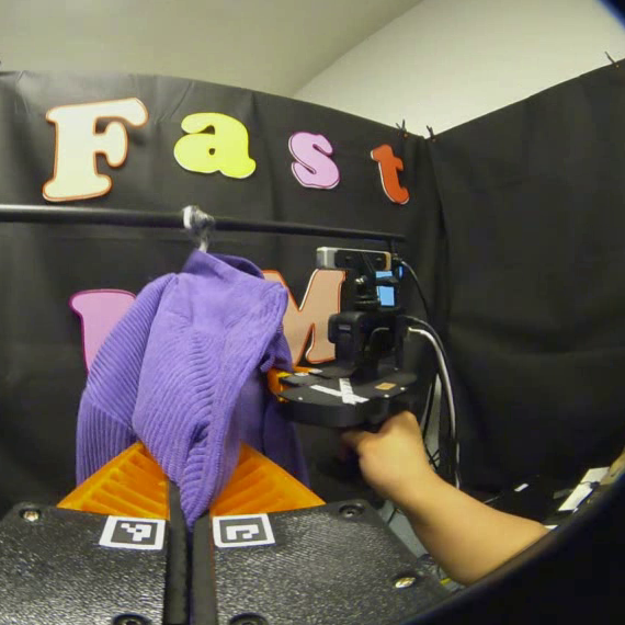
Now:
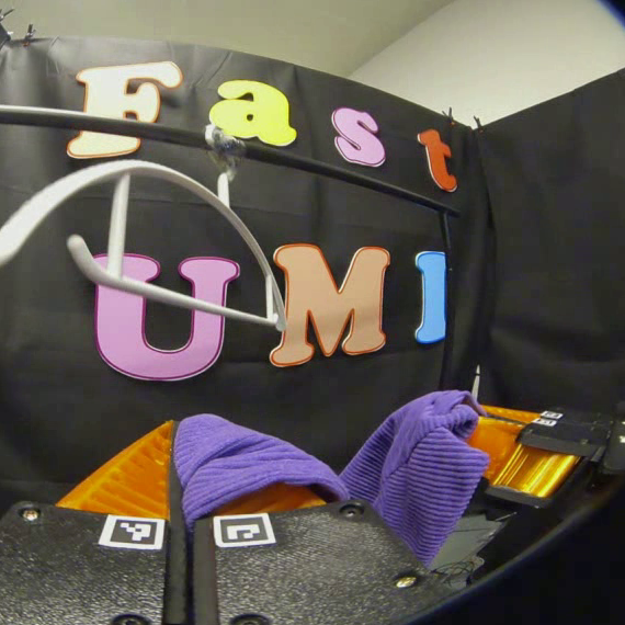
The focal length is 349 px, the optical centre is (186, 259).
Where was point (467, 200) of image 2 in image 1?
[419, 207]
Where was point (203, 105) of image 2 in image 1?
[167, 141]
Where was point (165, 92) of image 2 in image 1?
[131, 130]
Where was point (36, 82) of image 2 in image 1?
[5, 118]
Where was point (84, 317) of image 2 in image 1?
[74, 348]
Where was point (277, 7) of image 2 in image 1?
[236, 22]
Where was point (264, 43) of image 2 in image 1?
[225, 59]
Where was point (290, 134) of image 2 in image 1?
[249, 165]
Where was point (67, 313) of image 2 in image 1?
[57, 345]
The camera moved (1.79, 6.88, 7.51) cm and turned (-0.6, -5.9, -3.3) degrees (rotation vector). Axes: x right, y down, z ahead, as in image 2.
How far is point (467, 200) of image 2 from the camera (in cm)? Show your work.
Match in image 1: (419, 207)
Lens distortion: too large to triangulate
Estimated depth ≈ 85.5 cm
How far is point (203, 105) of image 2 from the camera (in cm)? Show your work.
Match in image 1: (167, 141)
Lens distortion: too large to triangulate
Estimated depth ≈ 76.9 cm
